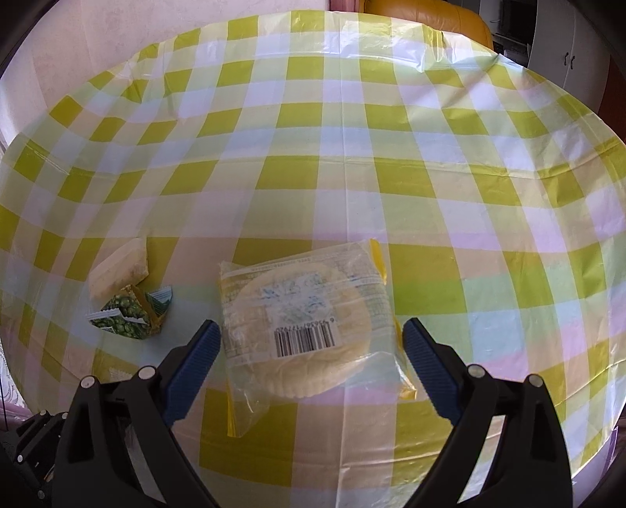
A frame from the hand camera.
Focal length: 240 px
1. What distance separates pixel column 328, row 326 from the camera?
About 0.098 m.
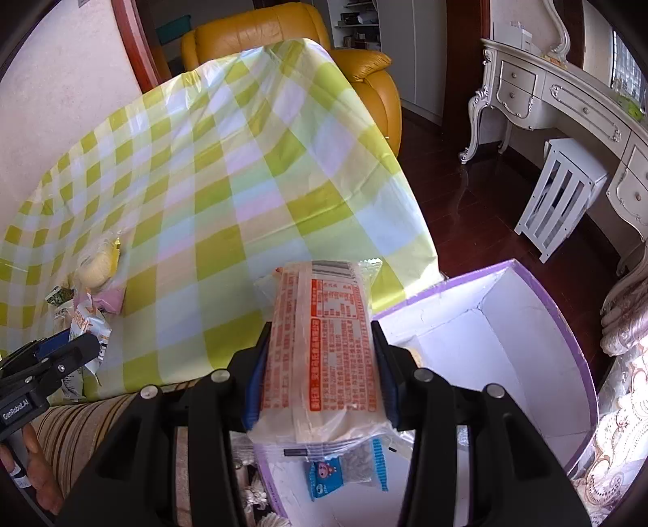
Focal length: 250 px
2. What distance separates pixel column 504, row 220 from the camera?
About 0.966 m.
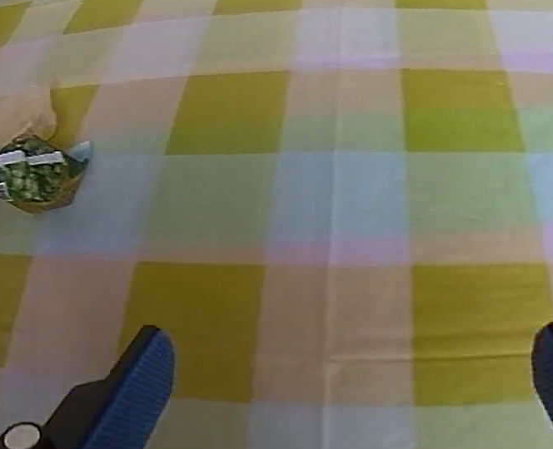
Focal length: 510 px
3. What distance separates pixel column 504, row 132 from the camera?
About 0.219 m.
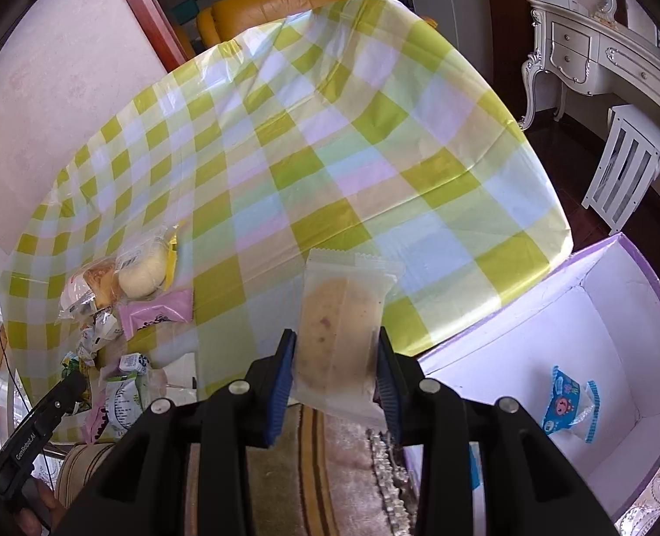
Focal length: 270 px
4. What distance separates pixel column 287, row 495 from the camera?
About 0.102 m.
